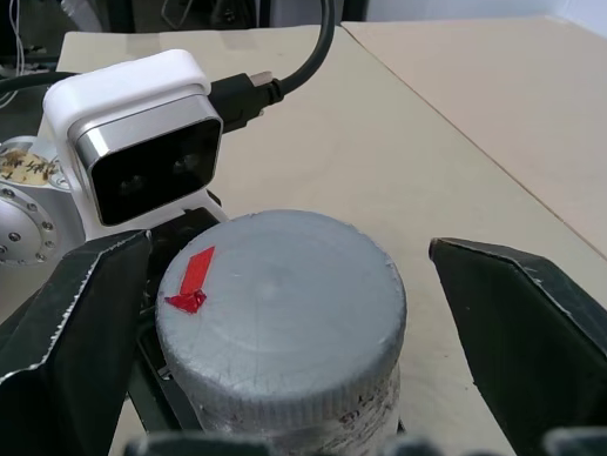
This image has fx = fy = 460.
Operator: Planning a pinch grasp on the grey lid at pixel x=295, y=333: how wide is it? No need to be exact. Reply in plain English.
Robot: Approximately 2 inches.
